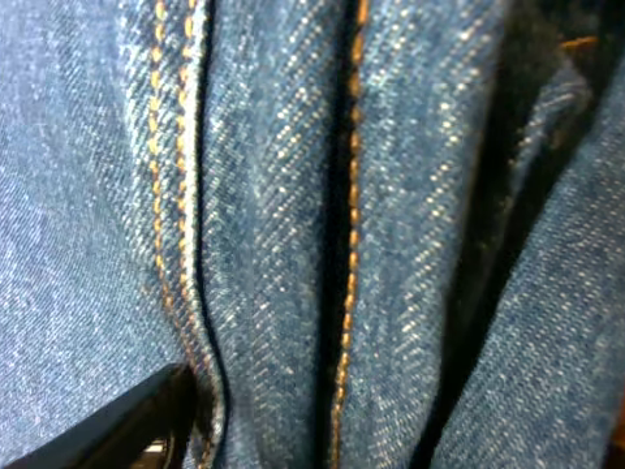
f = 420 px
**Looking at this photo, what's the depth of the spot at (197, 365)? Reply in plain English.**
The spot at (197, 365) is at a depth of 3.6 inches.

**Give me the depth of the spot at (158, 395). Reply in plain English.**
The spot at (158, 395) has a depth from the camera of 3.1 inches.

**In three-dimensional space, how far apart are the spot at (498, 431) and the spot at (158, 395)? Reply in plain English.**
As the crow flies, the spot at (498, 431) to the spot at (158, 395) is 2.4 inches.

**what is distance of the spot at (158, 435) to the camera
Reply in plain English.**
The camera sees the spot at (158, 435) at a depth of 3.2 inches.

